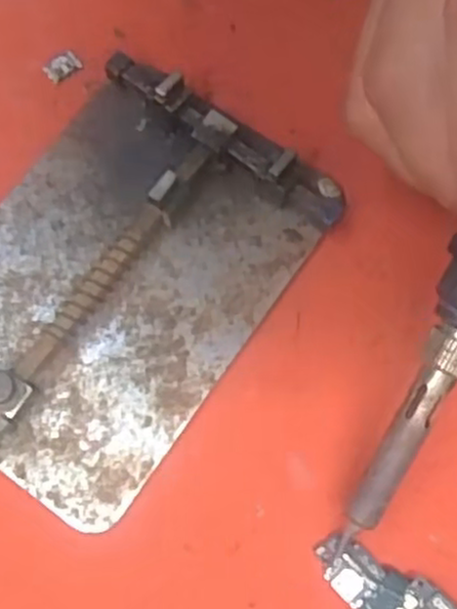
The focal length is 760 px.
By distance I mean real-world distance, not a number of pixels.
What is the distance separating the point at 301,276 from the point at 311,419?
0.039 m

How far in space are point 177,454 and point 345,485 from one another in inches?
1.74

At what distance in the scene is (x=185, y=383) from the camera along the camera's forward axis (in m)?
0.202

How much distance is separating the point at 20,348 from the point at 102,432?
3.2 centimetres

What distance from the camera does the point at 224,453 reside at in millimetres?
199

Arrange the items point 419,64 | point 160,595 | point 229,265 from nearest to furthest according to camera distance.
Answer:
point 419,64, point 160,595, point 229,265

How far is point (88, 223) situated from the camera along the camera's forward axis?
21.4cm

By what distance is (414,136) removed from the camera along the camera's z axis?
17.0 cm

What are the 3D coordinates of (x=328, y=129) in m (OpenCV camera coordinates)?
(0.030, -0.052, 0.227)

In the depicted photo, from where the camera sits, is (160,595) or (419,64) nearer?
(419,64)

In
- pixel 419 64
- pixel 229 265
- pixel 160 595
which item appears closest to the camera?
pixel 419 64

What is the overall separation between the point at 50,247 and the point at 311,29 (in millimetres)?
106

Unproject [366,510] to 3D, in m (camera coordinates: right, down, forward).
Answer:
(0.032, 0.049, 0.181)

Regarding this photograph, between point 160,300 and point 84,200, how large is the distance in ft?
0.122

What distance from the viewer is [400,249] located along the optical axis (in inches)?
8.50

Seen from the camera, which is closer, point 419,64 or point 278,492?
point 419,64

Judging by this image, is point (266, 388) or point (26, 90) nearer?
point (266, 388)

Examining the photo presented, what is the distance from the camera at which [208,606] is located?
0.189 metres

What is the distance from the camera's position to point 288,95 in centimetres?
23.1

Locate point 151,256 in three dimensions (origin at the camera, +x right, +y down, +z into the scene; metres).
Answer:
(-0.022, -0.013, 0.211)

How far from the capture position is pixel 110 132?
220mm

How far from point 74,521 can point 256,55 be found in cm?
14.7

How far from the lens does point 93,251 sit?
0.211 m
